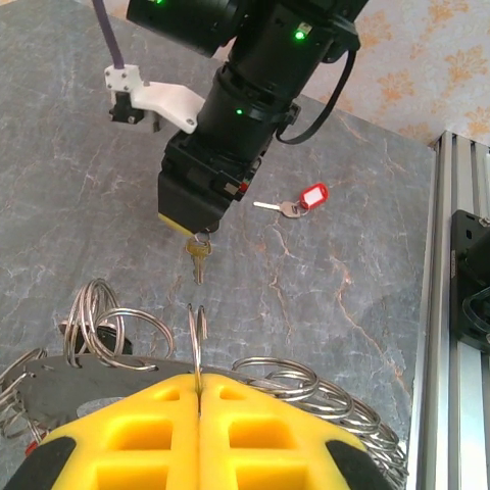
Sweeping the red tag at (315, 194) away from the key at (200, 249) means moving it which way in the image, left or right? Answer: right
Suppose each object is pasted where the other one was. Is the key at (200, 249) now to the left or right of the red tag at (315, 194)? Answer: right
